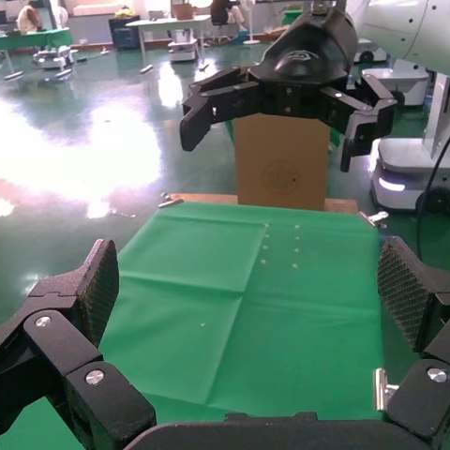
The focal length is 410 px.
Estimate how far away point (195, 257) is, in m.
0.936
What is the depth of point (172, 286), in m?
0.854
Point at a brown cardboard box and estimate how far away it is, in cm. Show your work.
Pixel: (279, 142)
Endpoints: (235, 158), (327, 165)
Span in pixels = sqrt((327 - 235)^2 + (165 - 158)^2) = 92 px
Real span: about 39.6 cm
Distance from the camera = focal length * real span / span in pixels = 410 * 39.6 / 92 = 176.5 cm
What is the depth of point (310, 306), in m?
0.806
